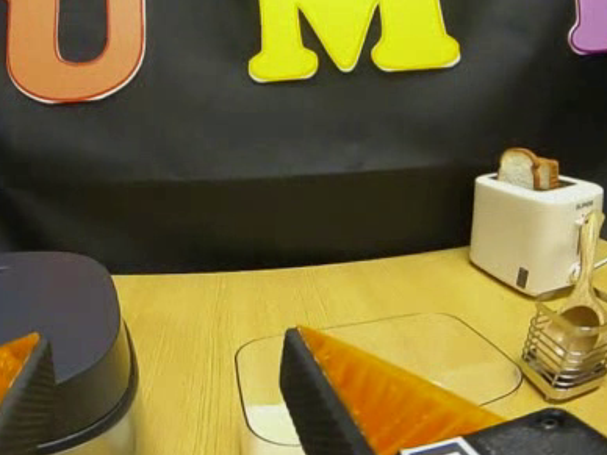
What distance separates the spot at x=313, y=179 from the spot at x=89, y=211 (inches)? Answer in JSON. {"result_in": 14.7}
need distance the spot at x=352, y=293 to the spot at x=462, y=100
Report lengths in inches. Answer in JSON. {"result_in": 14.1}
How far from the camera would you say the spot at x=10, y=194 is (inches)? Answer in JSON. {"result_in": 29.8}
